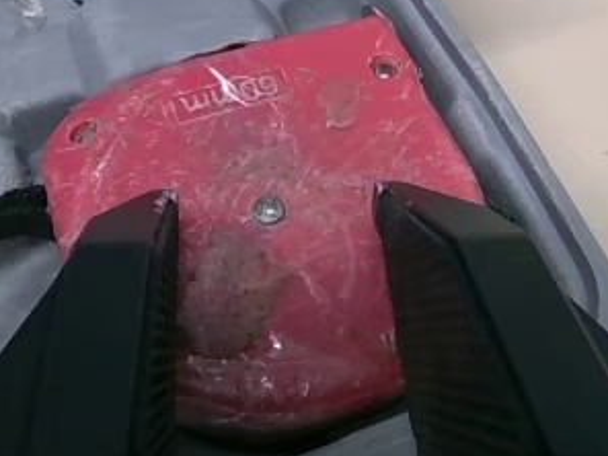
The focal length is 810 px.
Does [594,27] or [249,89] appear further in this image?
[594,27]

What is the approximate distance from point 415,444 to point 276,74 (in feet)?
0.19

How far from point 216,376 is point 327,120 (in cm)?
4.1

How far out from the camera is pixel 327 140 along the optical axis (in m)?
0.12

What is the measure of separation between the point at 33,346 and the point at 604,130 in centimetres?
11.2

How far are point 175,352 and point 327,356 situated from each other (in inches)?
0.73

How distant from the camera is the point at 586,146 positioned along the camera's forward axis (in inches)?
5.75

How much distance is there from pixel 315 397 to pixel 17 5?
93 millimetres

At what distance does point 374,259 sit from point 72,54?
0.06 meters

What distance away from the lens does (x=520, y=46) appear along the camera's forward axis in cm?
15.5

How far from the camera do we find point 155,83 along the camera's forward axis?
12.1 cm

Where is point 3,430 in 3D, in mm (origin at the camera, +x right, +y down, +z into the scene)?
(-24, 16, 63)

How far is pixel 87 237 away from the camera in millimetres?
84

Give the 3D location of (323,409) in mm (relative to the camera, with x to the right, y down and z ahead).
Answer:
(2, 22, 101)

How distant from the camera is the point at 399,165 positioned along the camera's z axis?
115 millimetres

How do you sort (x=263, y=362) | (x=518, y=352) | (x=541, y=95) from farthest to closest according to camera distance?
(x=541, y=95), (x=263, y=362), (x=518, y=352)

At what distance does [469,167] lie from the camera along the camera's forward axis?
0.12 metres

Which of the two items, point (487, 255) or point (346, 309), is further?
point (346, 309)

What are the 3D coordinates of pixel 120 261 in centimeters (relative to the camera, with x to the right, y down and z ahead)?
(-1.8, 0.3, 7.9)

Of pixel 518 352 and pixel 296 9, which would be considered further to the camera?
pixel 296 9

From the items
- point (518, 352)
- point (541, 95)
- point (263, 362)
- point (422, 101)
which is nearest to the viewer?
point (518, 352)

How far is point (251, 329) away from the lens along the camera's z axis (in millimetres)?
102

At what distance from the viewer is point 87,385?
6.5 cm
